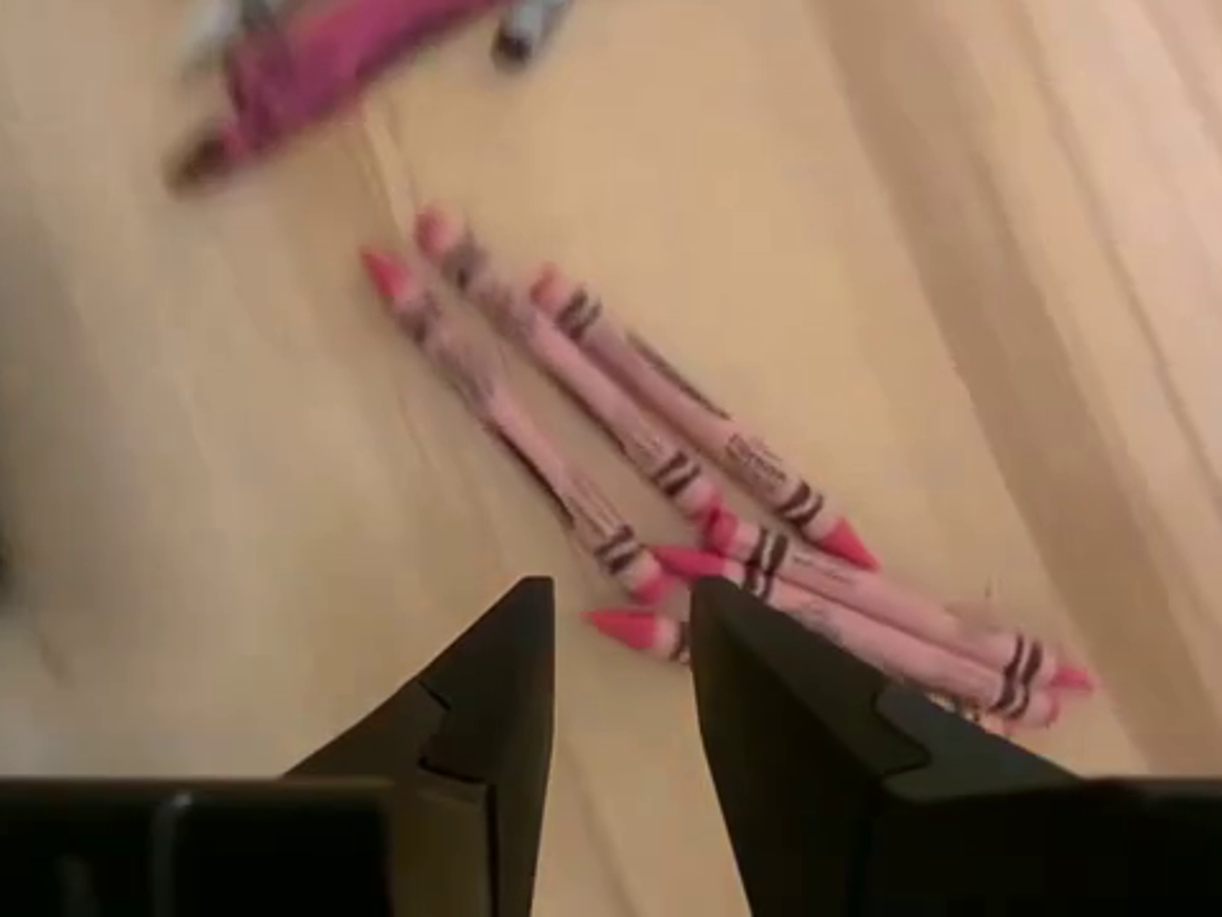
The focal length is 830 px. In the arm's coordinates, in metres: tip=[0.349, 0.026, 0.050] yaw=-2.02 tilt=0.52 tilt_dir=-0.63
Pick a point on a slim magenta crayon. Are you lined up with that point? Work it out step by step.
Slim magenta crayon: pixel (604, 536)
Spot straight below the gripper: (573, 599)
Error right in the image ≈ 0.006 m
Error up in the image ≈ 0.013 m
Image right, in the arm's axes = (cos(yaw), sin(yaw)) = (cos(-2.02), sin(-2.02)) = (-0.434, -0.901)
Image up, in the arm's axes = (-sin(yaw), cos(yaw)) = (0.901, -0.434)
Move = error right * image right + error up * image up = 0.006 * (-0.434, -0.901) + 0.013 * (0.901, -0.434) = (0.009, -0.011) m
Goal = tip + move = (0.349, 0.026) + (0.009, -0.011) = (0.358, 0.015) m
Length of the move = sqrt(0.009^2 + (-0.011)^2) = 0.014 m
Lined up (within 0.02 m)? 0.014 < 0.02, so yes
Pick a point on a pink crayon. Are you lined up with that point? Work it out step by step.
Pink crayon: pixel (617, 347)
Spot straight below the gripper: (573, 599)
Error right in the image ≈ 0.007 m
Error up in the image ≈ 0.051 m
Image right, in the arm's axes = (cos(yaw), sin(yaw)) = (cos(-2.02), sin(-2.02)) = (-0.434, -0.901)
Image up, in the arm's axes = (-sin(yaw), cos(yaw)) = (0.901, -0.434)
Move = error right * image right + error up * image up = 0.007 * (-0.434, -0.901) + 0.051 * (0.901, -0.434) = (0.043, -0.028) m
Goal = tip + move = (0.349, 0.026) + (0.043, -0.028) = (0.392, -0.002) m
Length of the move = sqrt(0.043^2 + (-0.028)^2) = 0.051 m
Lined up (within 0.02 m)? 0.051 >= 0.02, so no
